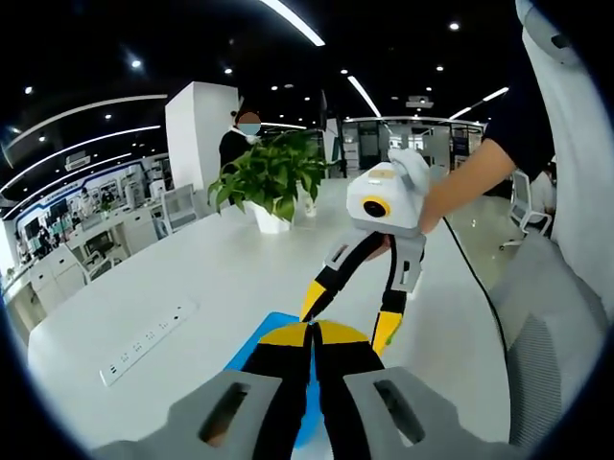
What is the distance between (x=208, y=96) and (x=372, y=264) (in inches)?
139.85

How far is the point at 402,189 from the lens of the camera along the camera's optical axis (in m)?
0.163

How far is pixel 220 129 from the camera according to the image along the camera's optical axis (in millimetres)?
2841

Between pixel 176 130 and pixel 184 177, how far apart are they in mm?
878

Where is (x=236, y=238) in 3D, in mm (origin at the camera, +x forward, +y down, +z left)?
(697, 27, 269)

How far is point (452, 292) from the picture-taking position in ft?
1.028

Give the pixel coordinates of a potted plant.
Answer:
[273, 182]

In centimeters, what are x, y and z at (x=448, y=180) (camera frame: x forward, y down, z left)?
(22.2, -6.8, -18.6)

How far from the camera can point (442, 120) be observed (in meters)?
4.328

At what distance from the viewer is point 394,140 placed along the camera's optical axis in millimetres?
5151

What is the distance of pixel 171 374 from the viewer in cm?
19.7

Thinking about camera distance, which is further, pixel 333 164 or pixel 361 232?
pixel 333 164

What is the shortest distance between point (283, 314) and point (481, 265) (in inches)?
85.78

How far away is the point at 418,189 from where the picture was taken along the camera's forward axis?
0.169m

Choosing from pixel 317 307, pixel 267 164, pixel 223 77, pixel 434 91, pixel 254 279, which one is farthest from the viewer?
pixel 434 91

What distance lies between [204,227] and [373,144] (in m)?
5.586

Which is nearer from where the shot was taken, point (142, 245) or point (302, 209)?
point (302, 209)

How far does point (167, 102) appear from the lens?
256.8 cm
